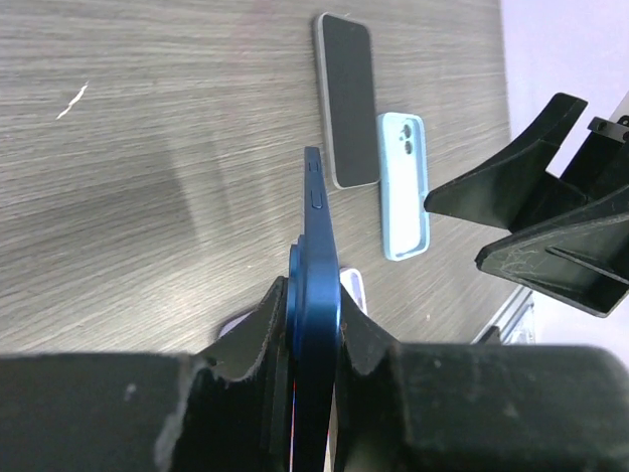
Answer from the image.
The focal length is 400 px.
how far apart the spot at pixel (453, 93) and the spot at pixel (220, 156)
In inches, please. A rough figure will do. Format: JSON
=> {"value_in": 15}
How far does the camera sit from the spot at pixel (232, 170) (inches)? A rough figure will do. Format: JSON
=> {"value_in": 11}
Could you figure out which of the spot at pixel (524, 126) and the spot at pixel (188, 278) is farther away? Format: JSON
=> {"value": "spot at pixel (524, 126)"}
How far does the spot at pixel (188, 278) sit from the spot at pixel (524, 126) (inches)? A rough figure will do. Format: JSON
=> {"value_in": 26}
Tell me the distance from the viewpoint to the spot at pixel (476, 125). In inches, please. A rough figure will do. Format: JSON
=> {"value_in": 23}
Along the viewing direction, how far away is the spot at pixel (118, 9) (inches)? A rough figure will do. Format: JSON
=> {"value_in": 9}
